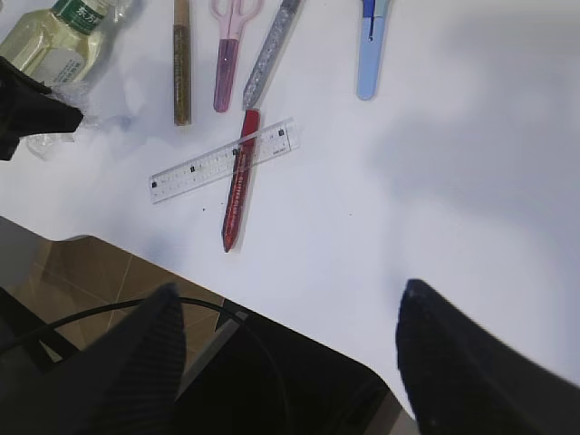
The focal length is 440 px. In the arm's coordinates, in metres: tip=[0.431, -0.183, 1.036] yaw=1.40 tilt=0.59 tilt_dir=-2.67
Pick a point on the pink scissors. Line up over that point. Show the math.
Pink scissors: pixel (232, 22)
Going straight down, the gripper lands at: (396, 241)
Offset right in the image ~ -0.155 m
Offset up in the image ~ 0.206 m
Image right, in the arm's axes = (cos(yaw), sin(yaw)) = (cos(1.40), sin(1.40)) = (0.170, 0.985)
Image up, in the arm's axes = (-sin(yaw), cos(yaw)) = (-0.985, 0.170)
Move = offset right * image right + offset up * image up = -0.155 * (0.170, 0.985) + 0.206 * (-0.985, 0.170) = (-0.229, -0.118) m
New position = tip + move = (0.431, -0.183) + (-0.229, -0.118) = (0.202, -0.301) m
Distance to move = sqrt((-0.229)**2 + (-0.118)**2) = 0.258 m
Already lined up (within 0.02 m)? 0.258 >= 0.02, so no
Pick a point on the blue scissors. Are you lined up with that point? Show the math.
Blue scissors: pixel (372, 31)
Going straight down, the gripper lands at: (396, 241)
Offset right in the image ~ -0.020 m
Offset up in the image ~ 0.174 m
Image right, in the arm's axes = (cos(yaw), sin(yaw)) = (cos(1.40), sin(1.40)) = (0.170, 0.985)
Image up, in the arm's axes = (-sin(yaw), cos(yaw)) = (-0.985, 0.170)
Move = offset right * image right + offset up * image up = -0.020 * (0.170, 0.985) + 0.174 * (-0.985, 0.170) = (-0.175, 0.010) m
New position = tip + move = (0.431, -0.183) + (-0.175, 0.010) = (0.256, -0.173) m
Distance to move = sqrt((-0.175)**2 + 0.010**2) = 0.175 m
Lined up (within 0.02 m)? 0.175 >= 0.02, so no
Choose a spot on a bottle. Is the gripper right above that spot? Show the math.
Bottle: pixel (53, 44)
Going straight down, the gripper lands at: (396, 241)
Offset right in the image ~ -0.336 m
Offset up in the image ~ 0.193 m
Image right, in the arm's axes = (cos(yaw), sin(yaw)) = (cos(1.40), sin(1.40)) = (0.170, 0.985)
Image up, in the arm's axes = (-sin(yaw), cos(yaw)) = (-0.985, 0.170)
Move = offset right * image right + offset up * image up = -0.336 * (0.170, 0.985) + 0.193 * (-0.985, 0.170) = (-0.247, -0.298) m
New position = tip + move = (0.431, -0.183) + (-0.247, -0.298) = (0.184, -0.481) m
Distance to move = sqrt((-0.247)**2 + (-0.298)**2) = 0.387 m
Lined up (within 0.02 m)? 0.387 >= 0.02, so no
